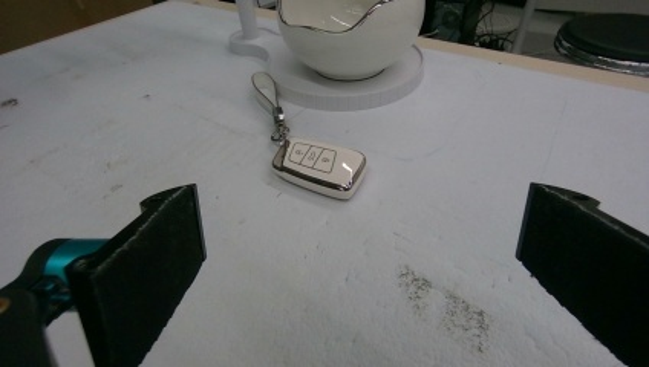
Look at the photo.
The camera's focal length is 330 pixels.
> Distance, the fob at (316, 164) to the white bowl at (348, 35)?
Estimated: 11.2 cm.
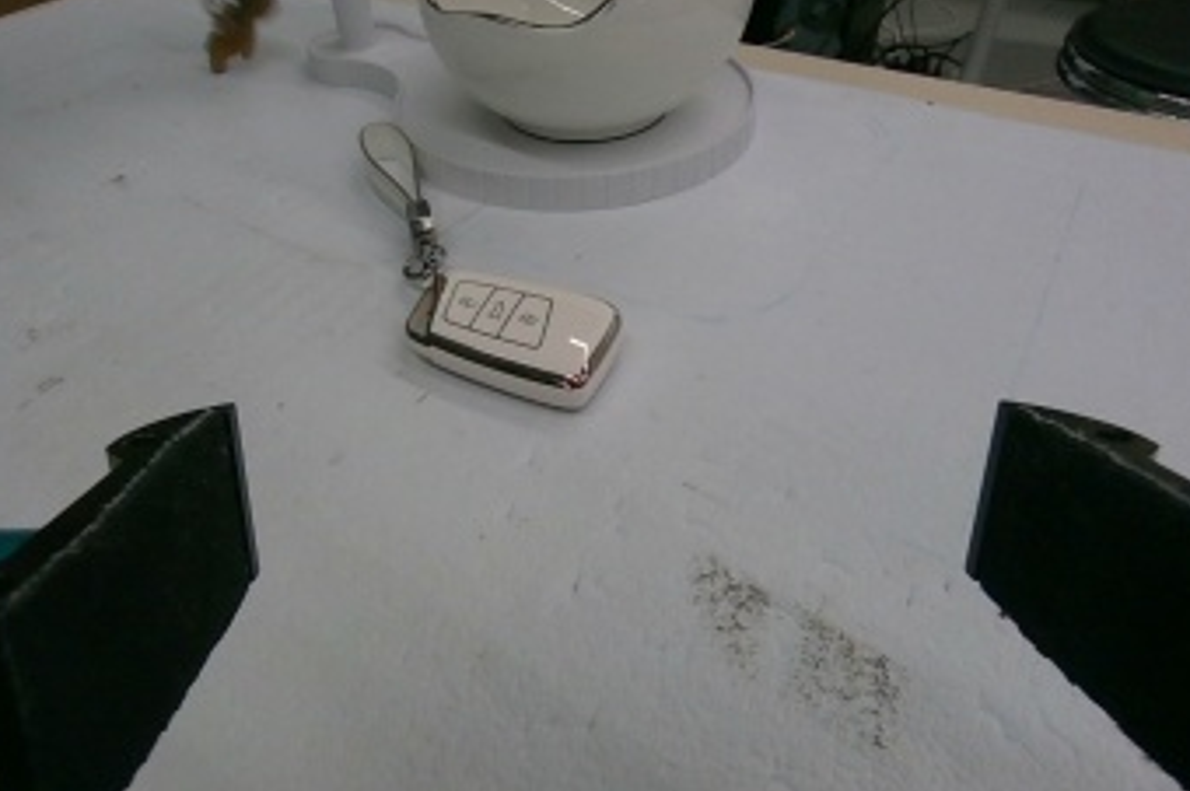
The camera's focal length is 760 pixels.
> Distance, the white base plate at (498, 166) to the white bowl at (582, 57)?
Estimated: 5.7 cm.
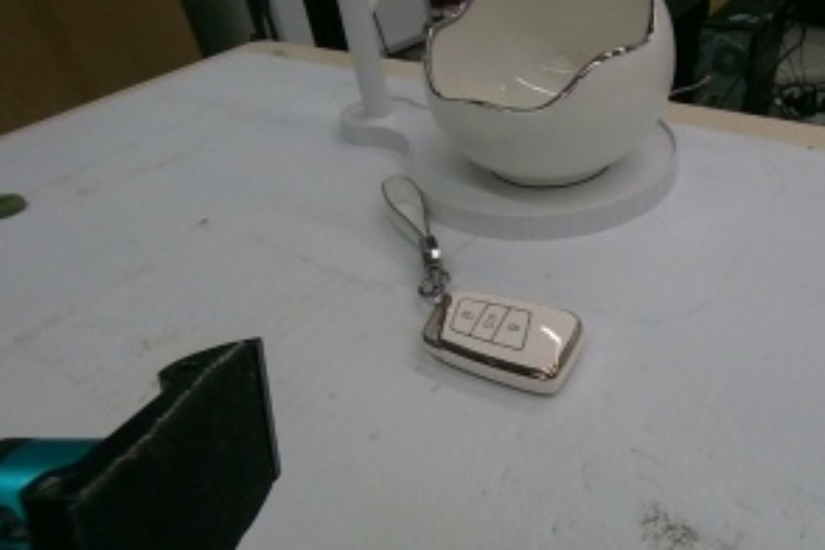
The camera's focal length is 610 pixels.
> Distance, the white base plate at (478, 203) to the fob at (512, 340)?
Estimated: 11.9 cm.
